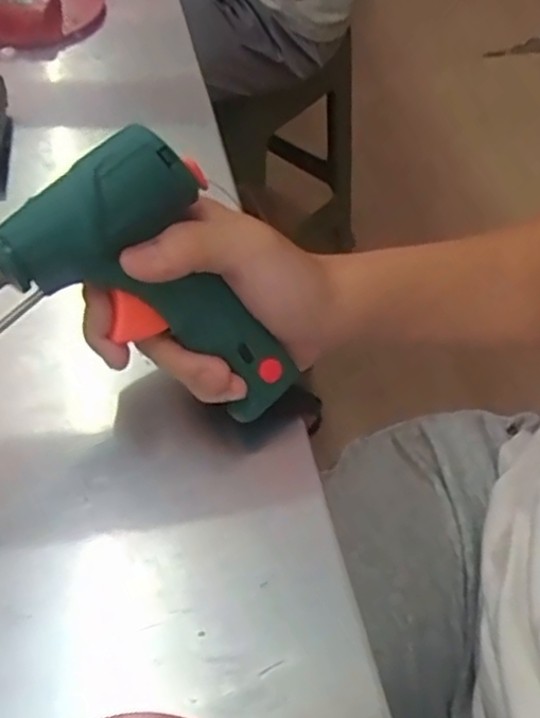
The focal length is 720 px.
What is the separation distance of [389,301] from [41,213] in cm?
17.8

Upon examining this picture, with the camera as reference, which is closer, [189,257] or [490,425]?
[189,257]

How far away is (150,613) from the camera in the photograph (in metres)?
0.317

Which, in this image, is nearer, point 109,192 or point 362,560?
point 109,192

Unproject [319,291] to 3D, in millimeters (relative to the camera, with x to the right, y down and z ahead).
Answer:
(25, -34, 357)

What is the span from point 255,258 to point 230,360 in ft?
0.170

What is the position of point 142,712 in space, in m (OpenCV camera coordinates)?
(-0.051, 0.143, 0.290)

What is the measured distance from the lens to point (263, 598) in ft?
1.065

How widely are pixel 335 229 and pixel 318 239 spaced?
0.035 m

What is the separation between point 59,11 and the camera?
586mm

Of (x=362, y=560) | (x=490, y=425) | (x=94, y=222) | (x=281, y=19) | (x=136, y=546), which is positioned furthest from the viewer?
(x=281, y=19)

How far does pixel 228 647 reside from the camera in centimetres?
31.1

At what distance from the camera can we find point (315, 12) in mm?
883

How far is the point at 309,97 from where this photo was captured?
108.5cm

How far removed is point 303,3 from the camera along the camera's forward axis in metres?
0.875

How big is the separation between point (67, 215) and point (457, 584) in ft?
1.018

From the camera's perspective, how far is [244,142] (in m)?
1.043

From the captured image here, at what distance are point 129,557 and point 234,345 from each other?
11.0cm

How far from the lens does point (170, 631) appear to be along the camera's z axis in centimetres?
31.2

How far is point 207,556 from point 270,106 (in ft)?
2.716

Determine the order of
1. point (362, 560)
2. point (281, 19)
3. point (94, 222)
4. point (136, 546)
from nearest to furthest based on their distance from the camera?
point (94, 222) → point (136, 546) → point (362, 560) → point (281, 19)

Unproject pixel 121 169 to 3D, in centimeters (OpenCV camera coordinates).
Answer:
(-6.3, -8.0, 30.5)

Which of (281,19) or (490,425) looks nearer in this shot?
(490,425)
